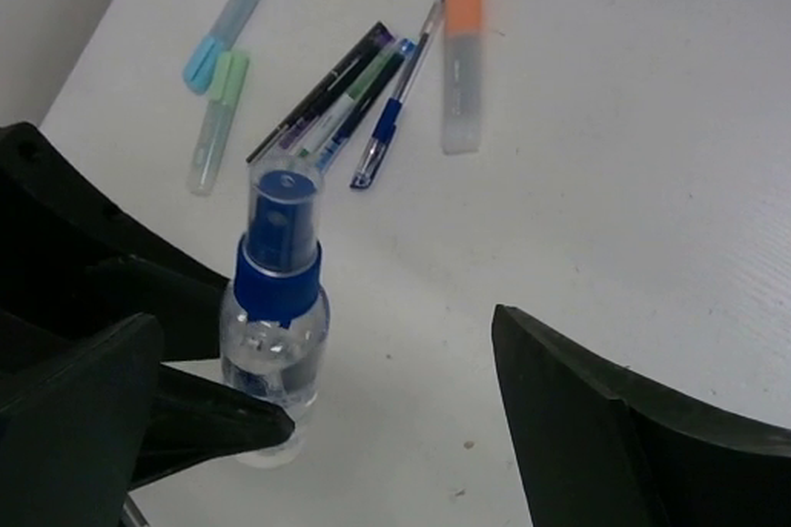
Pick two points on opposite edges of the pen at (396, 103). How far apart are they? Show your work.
True size ≈ 13.8 cm
Endpoints: (358, 189), (443, 1)
Size in pixels = √((443 − 358)² + (189 − 1)²) = 206 px
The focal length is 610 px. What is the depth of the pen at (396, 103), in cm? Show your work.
Depth = focal length × true size / size in pixels = 610 × 13.8 / 206 = 40.9 cm
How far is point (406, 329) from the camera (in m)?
0.373
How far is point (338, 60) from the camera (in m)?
0.443
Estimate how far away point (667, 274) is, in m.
0.308
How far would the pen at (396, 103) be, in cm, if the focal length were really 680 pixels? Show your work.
Depth = focal length × true size / size in pixels = 680 × 13.8 / 206 = 45.6 cm
